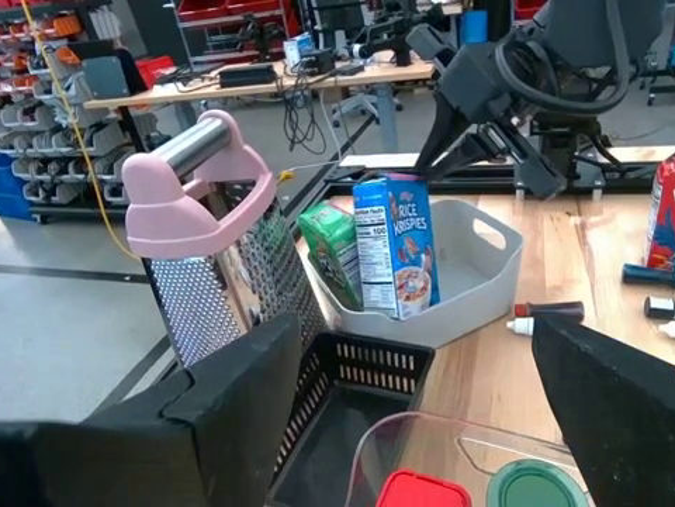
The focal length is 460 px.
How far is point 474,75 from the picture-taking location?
1.011ft

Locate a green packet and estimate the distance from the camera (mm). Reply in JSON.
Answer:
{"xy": [333, 254], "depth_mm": 434}

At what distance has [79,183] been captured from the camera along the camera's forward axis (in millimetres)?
2953

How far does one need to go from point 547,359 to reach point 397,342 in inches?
11.45

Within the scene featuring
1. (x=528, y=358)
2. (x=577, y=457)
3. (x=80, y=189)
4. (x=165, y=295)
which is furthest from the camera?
(x=80, y=189)

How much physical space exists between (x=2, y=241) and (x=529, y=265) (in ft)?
11.547

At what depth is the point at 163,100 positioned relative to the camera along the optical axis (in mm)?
2315

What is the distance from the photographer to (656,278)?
44.5 cm

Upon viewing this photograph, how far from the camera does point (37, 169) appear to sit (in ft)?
9.876

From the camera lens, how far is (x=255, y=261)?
1.151ft

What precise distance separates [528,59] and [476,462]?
301 millimetres

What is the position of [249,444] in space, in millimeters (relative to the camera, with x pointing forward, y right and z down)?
(78, -15, 32)

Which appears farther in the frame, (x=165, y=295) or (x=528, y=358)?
(x=528, y=358)

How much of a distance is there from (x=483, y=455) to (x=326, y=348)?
158mm

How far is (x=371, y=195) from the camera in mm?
400

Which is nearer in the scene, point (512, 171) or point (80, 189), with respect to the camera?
point (512, 171)

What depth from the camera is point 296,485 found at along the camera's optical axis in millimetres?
349

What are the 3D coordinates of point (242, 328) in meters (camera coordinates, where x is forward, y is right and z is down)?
(0.345, -0.070, 0.056)

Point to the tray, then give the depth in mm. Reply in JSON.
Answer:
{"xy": [490, 261], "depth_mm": 508}
